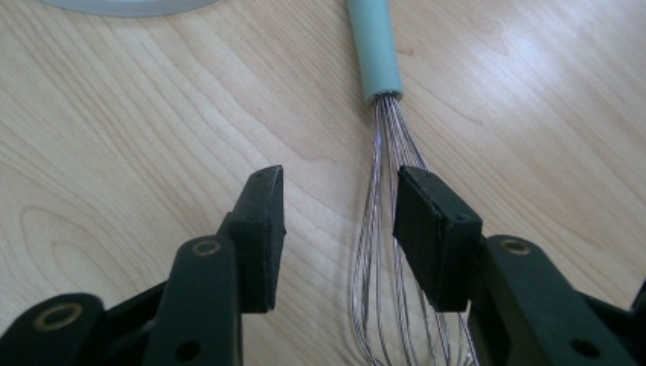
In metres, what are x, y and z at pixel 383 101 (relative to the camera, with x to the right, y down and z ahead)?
(0.034, -0.045, 0.185)

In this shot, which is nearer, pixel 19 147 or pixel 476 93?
pixel 19 147

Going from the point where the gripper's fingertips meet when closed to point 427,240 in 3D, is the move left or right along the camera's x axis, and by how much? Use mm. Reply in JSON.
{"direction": "right", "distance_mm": 17}

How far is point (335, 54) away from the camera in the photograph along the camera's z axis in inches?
8.17

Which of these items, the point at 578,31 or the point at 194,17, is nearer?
the point at 194,17

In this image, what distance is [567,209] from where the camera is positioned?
21.6 centimetres

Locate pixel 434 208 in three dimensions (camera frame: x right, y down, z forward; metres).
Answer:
(0.027, 0.006, 0.080)

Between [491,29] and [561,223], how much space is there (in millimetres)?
144

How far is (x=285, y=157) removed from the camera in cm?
18.5

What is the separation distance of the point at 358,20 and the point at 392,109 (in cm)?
6.0

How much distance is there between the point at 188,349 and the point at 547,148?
25.2 centimetres

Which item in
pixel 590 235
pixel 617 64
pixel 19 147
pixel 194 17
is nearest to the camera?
pixel 19 147

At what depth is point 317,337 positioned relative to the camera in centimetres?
16.6

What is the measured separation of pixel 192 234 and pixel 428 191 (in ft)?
0.405

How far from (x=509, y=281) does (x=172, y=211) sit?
0.498 feet

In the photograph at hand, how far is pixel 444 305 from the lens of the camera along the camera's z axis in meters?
0.080

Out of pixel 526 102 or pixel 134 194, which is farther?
pixel 526 102

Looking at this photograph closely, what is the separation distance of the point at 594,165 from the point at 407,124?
0.142 metres

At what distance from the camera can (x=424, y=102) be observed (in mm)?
212

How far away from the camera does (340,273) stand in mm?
176

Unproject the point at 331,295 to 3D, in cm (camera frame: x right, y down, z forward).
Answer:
(0.5, 5.9, 17.3)

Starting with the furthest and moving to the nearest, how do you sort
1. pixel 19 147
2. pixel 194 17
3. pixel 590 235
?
pixel 590 235, pixel 194 17, pixel 19 147

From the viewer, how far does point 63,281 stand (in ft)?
0.488

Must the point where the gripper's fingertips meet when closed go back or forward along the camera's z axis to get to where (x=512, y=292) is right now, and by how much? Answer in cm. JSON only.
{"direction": "back", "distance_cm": 5.4}

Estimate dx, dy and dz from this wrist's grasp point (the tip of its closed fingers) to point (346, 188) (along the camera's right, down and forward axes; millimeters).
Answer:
(5, -3, 76)

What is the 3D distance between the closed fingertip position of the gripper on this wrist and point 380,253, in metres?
0.082

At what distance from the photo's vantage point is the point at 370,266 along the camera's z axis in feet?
0.593
